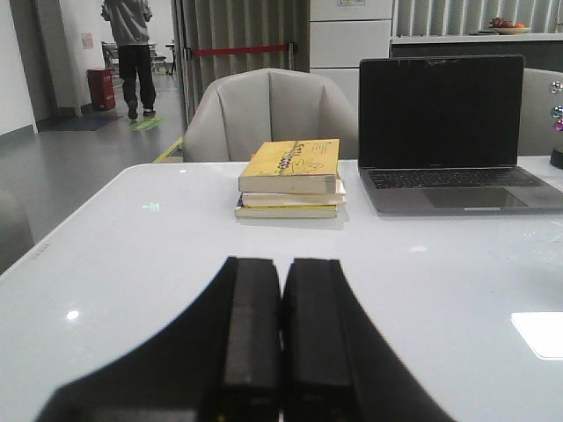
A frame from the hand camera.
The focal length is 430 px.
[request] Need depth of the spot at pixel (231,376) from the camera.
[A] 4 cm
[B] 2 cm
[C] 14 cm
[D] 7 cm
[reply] D
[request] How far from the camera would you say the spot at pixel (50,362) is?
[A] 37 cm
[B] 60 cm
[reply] A
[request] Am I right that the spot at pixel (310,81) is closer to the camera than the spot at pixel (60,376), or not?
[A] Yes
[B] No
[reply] B
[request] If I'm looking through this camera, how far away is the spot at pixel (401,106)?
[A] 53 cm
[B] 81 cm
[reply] B
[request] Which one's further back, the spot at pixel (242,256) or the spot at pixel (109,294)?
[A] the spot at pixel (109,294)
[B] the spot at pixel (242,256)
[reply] B
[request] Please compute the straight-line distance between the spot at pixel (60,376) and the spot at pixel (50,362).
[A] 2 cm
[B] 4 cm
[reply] A
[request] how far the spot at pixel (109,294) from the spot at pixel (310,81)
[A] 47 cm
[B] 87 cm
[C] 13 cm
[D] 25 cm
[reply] B
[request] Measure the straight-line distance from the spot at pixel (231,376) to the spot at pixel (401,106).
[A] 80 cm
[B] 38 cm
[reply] A
